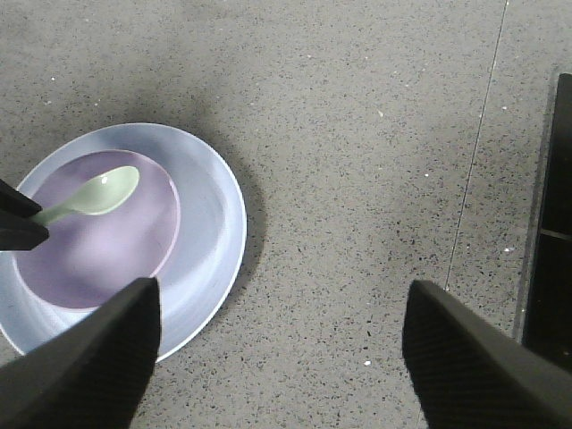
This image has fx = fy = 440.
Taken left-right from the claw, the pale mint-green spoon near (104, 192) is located 13.7cm to the left.
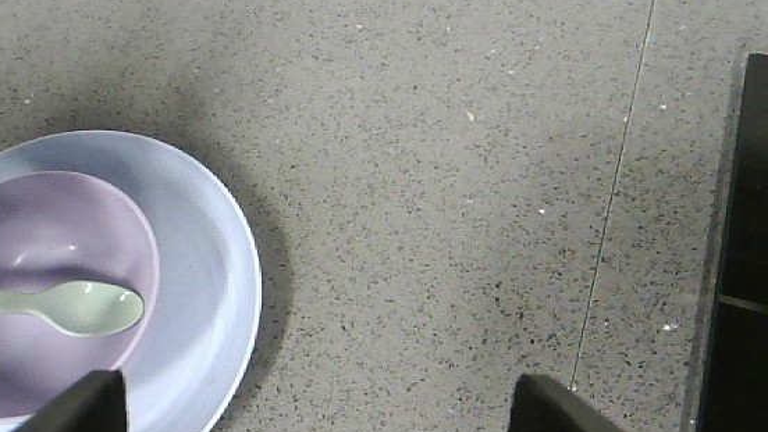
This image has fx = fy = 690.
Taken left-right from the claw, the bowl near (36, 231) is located 16.0cm to the left.
